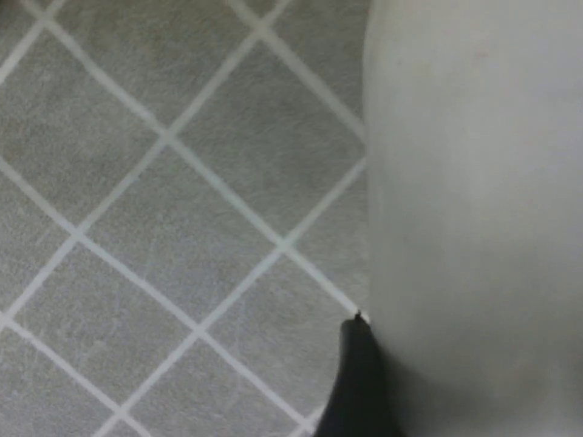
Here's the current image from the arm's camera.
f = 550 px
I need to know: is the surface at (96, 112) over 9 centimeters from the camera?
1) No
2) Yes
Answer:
2)
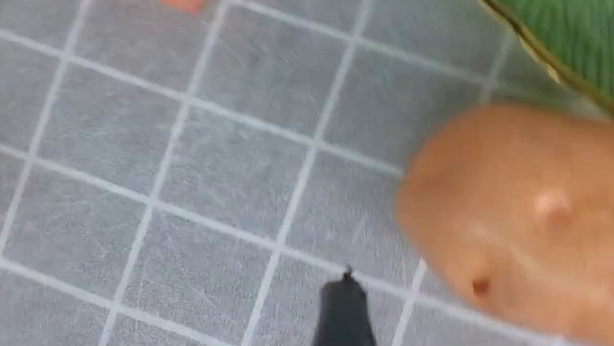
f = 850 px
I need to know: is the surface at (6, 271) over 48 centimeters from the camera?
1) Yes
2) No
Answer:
2)
